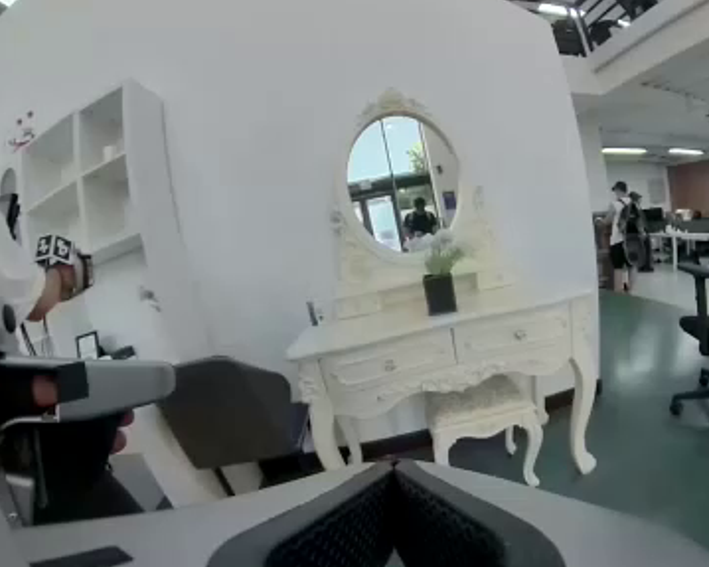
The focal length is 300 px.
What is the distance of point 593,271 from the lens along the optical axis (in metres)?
1.177

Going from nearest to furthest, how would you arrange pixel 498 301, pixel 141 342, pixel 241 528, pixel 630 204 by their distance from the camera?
pixel 241 528
pixel 498 301
pixel 141 342
pixel 630 204

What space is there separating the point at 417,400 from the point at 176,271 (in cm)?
118.0

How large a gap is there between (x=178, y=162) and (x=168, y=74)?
449 mm

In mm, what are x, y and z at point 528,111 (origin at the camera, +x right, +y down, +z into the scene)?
(734, -784, 1107)

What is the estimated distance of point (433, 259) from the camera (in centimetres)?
89.3

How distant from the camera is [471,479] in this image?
83 millimetres

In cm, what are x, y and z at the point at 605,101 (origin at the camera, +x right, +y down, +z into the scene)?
(284.7, -227.6, 256.1)

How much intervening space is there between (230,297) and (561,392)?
1679mm

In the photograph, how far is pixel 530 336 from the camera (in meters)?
0.790

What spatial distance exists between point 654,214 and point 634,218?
1027mm

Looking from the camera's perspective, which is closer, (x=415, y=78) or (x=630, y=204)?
(x=415, y=78)

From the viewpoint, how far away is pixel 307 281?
1.233m

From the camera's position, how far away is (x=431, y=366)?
2.755 ft

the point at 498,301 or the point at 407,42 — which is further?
the point at 407,42

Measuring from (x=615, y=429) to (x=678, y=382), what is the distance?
0.638 metres

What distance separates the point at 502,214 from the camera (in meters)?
1.154

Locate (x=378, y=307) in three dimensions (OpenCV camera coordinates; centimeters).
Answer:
(8.5, 8.6, 109.6)

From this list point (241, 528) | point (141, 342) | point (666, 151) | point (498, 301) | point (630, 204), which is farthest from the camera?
point (666, 151)

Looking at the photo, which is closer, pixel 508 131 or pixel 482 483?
pixel 482 483

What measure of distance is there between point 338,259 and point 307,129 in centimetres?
54.1

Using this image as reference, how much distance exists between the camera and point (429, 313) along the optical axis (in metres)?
0.870

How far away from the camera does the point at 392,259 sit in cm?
117.9
